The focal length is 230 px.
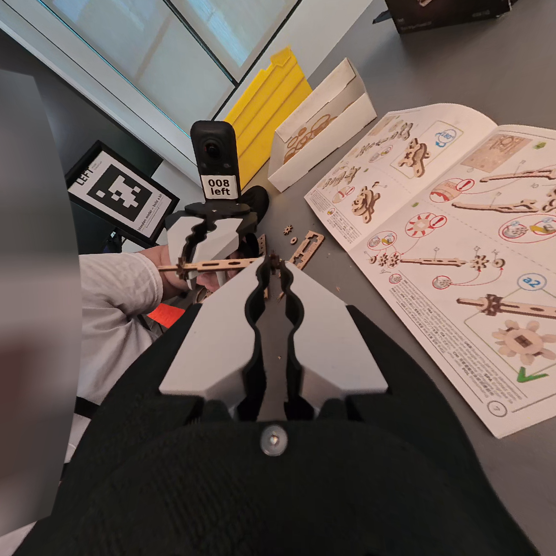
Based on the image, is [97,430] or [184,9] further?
[184,9]

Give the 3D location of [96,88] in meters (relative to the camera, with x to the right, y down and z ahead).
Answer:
(-1.637, -1.712, 2.104)

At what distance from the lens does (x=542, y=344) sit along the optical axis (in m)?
0.107

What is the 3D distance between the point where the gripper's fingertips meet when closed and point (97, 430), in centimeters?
11.7

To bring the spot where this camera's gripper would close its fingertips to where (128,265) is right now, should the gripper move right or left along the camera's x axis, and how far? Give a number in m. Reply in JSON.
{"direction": "left", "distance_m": 0.257}

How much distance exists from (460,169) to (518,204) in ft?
0.173

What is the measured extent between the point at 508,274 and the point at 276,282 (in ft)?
0.648

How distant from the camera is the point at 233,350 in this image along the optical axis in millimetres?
75

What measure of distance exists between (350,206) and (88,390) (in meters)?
0.380

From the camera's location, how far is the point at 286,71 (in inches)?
17.03

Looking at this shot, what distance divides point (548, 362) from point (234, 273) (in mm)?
241

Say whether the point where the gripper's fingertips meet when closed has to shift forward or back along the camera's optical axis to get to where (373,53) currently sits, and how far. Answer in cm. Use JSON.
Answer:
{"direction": "forward", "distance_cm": 24.9}

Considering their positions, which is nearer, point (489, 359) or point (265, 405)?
point (489, 359)

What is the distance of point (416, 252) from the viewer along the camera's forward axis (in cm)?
17.1

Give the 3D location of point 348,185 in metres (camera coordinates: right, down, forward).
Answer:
(0.074, -0.097, 0.245)

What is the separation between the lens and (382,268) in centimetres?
18.4

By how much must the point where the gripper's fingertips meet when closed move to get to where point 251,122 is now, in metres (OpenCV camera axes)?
(-0.052, -0.302, 0.320)

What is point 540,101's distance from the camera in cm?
16.2

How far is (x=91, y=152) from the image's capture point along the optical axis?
782 mm

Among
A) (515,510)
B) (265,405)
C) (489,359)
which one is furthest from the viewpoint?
(265,405)

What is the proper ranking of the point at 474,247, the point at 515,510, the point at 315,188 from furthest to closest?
the point at 315,188 → the point at 474,247 → the point at 515,510

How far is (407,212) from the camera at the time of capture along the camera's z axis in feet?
0.632

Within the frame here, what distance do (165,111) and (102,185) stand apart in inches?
86.07

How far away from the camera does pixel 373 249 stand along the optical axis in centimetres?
19.8

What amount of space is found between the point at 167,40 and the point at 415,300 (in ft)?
10.057

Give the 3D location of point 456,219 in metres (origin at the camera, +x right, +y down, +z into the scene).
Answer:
(0.124, -0.041, 0.162)

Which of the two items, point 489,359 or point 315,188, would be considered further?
point 315,188
